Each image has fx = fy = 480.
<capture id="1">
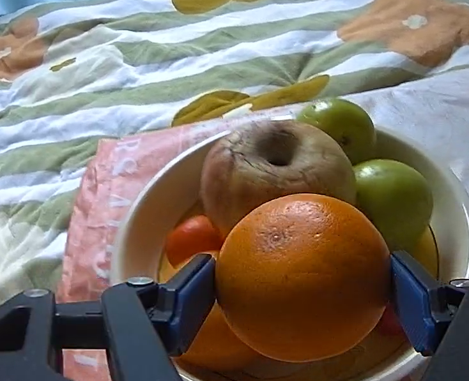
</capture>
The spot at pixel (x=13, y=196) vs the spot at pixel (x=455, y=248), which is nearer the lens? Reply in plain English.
It looks like the spot at pixel (x=455, y=248) is nearer.
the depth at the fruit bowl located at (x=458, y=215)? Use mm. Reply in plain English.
Depth: 233 mm.
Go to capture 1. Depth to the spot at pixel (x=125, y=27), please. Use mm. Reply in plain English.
Estimated at 981 mm.
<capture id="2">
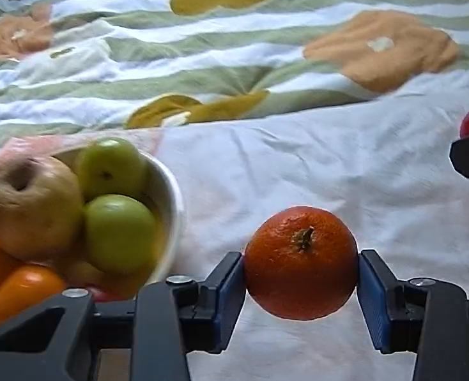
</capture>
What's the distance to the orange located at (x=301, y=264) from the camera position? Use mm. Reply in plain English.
Roughly 135 mm.
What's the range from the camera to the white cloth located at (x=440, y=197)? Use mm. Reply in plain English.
Its depth is about 323 mm.
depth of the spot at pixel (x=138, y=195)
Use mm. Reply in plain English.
Maybe 345 mm.
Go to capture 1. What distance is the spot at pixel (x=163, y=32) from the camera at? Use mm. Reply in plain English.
Somewhere near 942 mm.
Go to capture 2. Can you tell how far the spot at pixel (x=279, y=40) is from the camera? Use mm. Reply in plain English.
Somewhere near 900 mm.
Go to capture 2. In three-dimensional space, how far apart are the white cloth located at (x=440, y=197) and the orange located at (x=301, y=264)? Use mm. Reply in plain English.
Close to 229 mm.
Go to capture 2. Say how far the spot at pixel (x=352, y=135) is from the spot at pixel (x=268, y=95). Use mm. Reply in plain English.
About 374 mm.
